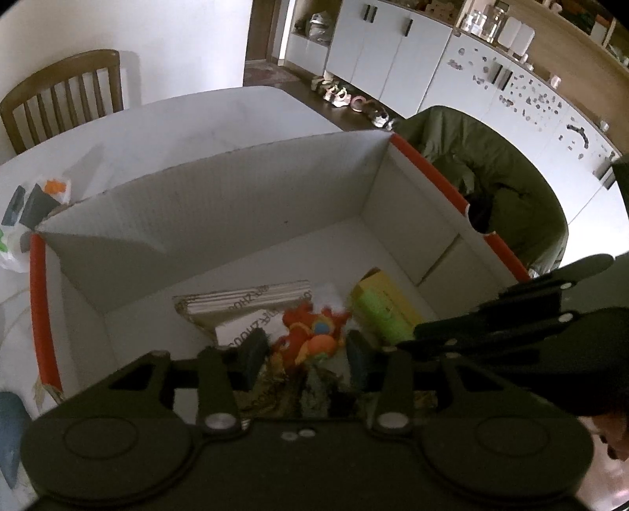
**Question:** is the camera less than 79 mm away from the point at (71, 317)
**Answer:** no

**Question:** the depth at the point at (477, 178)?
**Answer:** 22.4 in

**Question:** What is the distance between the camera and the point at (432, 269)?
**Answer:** 9.3 in

